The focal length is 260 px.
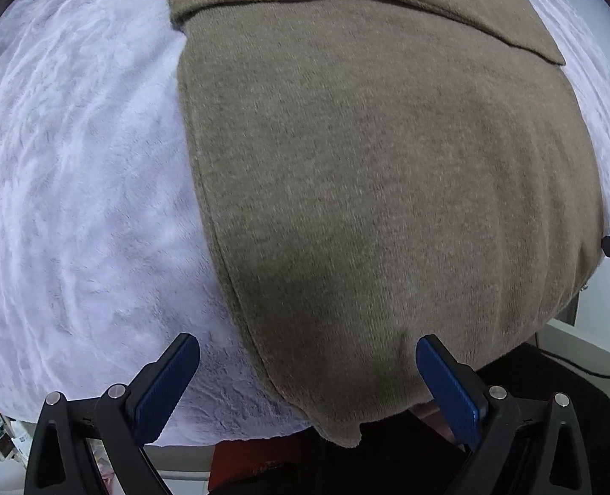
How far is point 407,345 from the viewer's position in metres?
0.139

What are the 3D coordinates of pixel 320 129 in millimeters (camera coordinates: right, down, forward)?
(8, -62, 129)

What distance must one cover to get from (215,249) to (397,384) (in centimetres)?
13.2

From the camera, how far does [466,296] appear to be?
0.139 m

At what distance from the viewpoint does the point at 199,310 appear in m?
0.135

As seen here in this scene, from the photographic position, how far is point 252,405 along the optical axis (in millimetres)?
140

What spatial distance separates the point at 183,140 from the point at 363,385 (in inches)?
6.87

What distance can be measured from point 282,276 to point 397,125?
10.4 centimetres

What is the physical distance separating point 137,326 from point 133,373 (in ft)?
0.123

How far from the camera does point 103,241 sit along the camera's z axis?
126mm

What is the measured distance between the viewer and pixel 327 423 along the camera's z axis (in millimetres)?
131

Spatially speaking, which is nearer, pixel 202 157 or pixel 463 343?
pixel 202 157

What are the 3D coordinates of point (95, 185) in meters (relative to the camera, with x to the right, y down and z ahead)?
(-0.132, -0.041, 0.123)

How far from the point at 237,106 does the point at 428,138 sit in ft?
0.355

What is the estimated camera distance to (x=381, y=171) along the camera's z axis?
130mm

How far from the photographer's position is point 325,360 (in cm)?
13.3

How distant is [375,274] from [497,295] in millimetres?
95

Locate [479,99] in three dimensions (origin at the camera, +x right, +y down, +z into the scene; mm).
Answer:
(120, -105, 131)

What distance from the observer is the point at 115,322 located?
129mm
